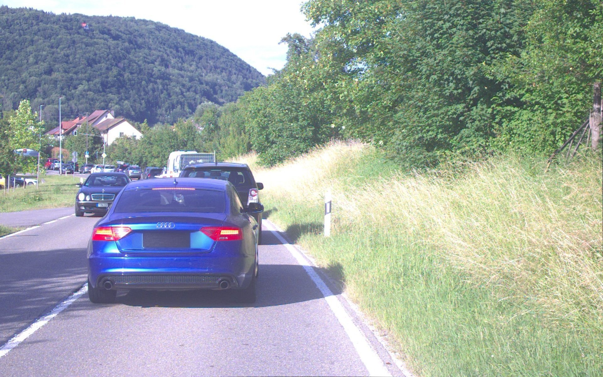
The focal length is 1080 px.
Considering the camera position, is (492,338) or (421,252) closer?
(492,338)

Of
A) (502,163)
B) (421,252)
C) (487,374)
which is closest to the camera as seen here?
(487,374)

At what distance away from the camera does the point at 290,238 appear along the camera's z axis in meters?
23.0

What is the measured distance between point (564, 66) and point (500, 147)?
11.3 meters

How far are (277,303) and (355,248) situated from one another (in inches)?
220

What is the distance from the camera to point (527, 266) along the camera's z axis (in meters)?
11.1

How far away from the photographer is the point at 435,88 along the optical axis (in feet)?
95.6

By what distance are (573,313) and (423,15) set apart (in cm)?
2092

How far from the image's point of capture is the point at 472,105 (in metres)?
27.5

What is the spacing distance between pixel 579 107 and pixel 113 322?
63.2ft

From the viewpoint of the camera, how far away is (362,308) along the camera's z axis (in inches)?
463

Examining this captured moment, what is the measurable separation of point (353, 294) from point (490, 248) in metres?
1.78

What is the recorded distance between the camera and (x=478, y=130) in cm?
2894

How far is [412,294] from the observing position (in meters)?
11.5

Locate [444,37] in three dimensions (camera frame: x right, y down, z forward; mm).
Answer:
(4154, -4208, 30907)

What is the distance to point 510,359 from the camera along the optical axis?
7.32m

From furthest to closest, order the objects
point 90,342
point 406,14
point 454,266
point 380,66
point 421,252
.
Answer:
point 406,14
point 380,66
point 421,252
point 454,266
point 90,342

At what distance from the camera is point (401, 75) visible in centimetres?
3068

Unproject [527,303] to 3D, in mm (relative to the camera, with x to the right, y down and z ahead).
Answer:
(2284, 1180, 10775)

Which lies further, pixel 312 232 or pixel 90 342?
pixel 312 232

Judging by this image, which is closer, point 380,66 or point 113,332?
point 113,332

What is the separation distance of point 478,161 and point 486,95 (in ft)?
6.73

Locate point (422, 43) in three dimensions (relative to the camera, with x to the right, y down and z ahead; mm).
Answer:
(3385, -3854, 29662)
